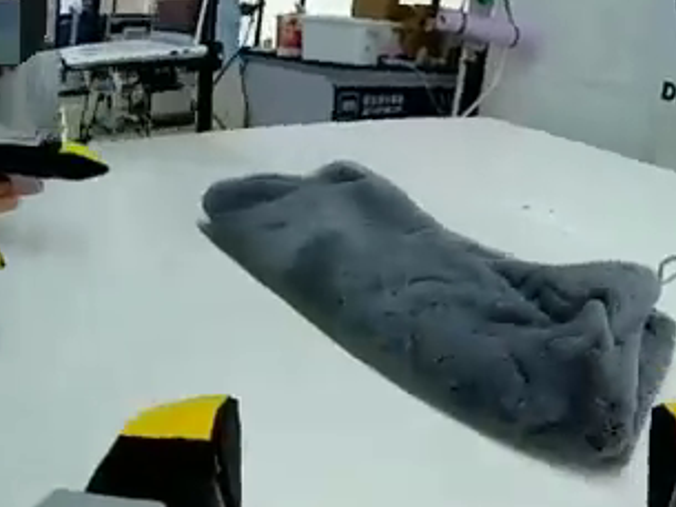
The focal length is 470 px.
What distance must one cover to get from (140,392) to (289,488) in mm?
99

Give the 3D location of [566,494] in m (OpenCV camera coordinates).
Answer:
(0.099, 0.120, 0.182)

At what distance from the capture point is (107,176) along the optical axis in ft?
1.750

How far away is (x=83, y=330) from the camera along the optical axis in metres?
0.273

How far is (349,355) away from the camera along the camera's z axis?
0.930 ft

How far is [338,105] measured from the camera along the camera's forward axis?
2280mm

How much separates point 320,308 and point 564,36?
2.883 metres

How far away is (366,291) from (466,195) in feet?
1.121

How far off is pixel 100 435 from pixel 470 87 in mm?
3025

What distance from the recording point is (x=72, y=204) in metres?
0.444

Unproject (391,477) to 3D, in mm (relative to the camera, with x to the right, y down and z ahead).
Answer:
(19, 105, 201)

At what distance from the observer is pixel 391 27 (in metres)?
2.503

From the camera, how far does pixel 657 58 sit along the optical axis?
2.133 meters

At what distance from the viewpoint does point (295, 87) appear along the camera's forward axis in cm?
238.2

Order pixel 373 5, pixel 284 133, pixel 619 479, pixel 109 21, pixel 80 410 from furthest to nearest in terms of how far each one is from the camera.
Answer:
1. pixel 109 21
2. pixel 373 5
3. pixel 284 133
4. pixel 80 410
5. pixel 619 479

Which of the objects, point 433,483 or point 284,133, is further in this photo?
point 284,133

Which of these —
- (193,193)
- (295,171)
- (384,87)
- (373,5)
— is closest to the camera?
(193,193)

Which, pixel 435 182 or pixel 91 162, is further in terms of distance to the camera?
pixel 435 182

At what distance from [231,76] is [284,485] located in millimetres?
2940

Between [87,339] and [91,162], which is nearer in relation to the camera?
[87,339]

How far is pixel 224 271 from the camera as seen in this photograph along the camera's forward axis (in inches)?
14.36

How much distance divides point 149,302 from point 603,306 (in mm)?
296

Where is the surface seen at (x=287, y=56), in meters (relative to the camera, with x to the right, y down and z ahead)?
(-0.319, -1.071, 2.428)
